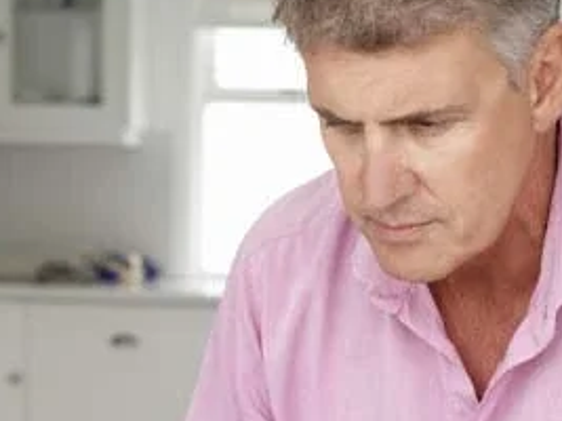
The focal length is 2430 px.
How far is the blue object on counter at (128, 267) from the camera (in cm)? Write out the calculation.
Endpoints: (88, 268), (161, 268)
True size ≈ 20.9 cm
Apparent size = 161 - 88 = 73 px
Distance from the camera = focal length * true size / apparent size = 2430 * 20.9 / 73 = 695.7 cm
